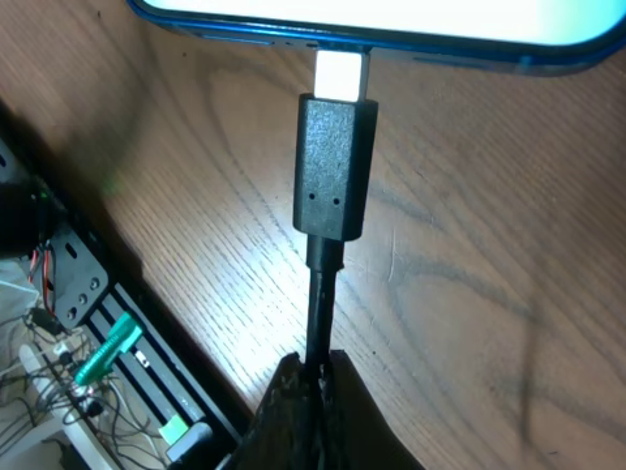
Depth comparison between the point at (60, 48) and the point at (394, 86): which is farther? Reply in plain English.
I think the point at (60, 48).
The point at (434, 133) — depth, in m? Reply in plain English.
I'd estimate 0.270 m.
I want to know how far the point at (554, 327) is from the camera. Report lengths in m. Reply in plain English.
Maybe 0.255 m.
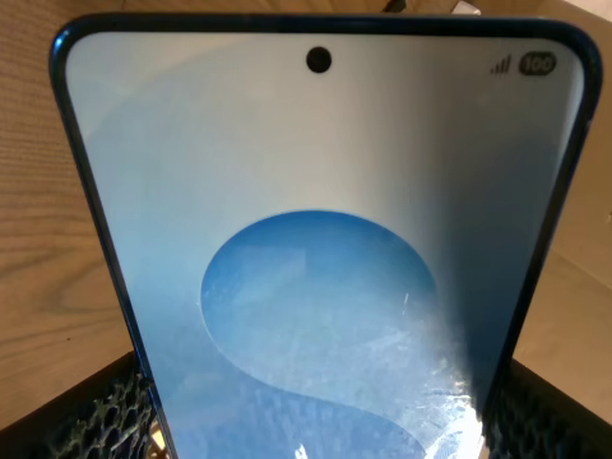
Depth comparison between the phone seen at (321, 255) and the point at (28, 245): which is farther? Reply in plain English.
I think the point at (28, 245).
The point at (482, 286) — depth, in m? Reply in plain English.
I'd estimate 0.072 m.
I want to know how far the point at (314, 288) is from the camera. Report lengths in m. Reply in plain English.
Maybe 0.076 m.
